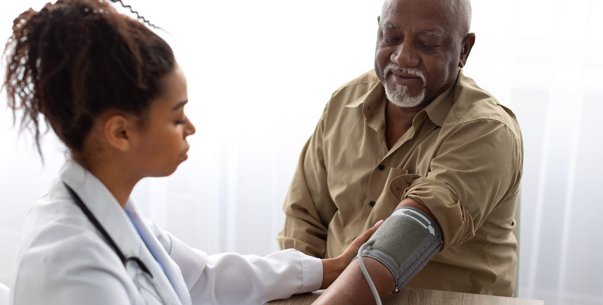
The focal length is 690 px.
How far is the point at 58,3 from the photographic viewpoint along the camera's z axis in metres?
0.97

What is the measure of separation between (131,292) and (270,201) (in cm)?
160

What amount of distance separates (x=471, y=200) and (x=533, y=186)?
1008 mm

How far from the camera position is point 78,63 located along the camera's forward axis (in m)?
0.93

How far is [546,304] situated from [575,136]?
64 centimetres

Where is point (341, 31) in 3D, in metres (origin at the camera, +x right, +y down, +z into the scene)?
(0.13, -0.41, 2.33)

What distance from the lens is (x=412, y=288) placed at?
138 cm

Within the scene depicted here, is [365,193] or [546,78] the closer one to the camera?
[365,193]

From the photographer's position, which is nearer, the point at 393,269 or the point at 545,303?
the point at 393,269

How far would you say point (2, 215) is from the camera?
2.92 metres

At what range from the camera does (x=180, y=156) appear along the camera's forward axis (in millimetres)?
1074

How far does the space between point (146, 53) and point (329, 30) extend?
4.62ft

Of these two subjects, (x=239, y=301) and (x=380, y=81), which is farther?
(x=380, y=81)

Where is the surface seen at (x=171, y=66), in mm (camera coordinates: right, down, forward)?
(-196, -130, 1037)

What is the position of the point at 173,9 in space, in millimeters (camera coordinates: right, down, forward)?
(-453, -503, 2430)

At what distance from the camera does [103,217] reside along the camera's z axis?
103cm

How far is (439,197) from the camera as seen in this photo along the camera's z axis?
1.37 m

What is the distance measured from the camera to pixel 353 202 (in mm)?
1693

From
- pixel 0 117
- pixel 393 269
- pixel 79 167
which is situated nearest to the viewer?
pixel 79 167

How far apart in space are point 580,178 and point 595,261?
0.31m

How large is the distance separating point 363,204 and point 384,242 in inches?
14.1

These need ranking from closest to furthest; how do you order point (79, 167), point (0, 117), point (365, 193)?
point (79, 167) < point (365, 193) < point (0, 117)

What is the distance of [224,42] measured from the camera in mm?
2431
